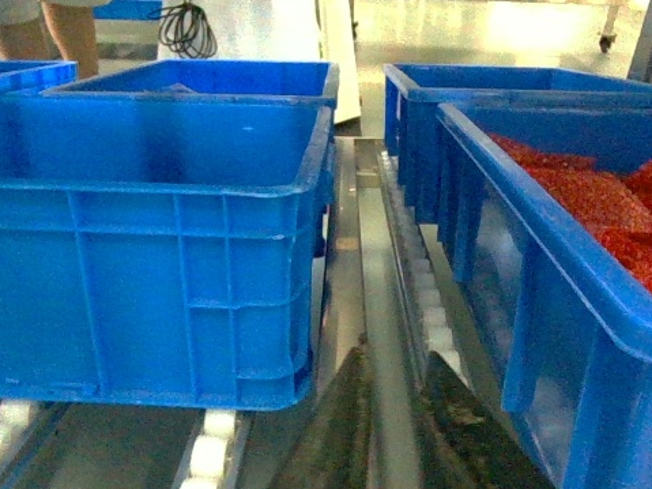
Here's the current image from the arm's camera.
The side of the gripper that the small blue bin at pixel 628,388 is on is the right.
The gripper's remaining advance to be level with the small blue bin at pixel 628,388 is 3 in.
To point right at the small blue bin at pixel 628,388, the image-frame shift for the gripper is down.
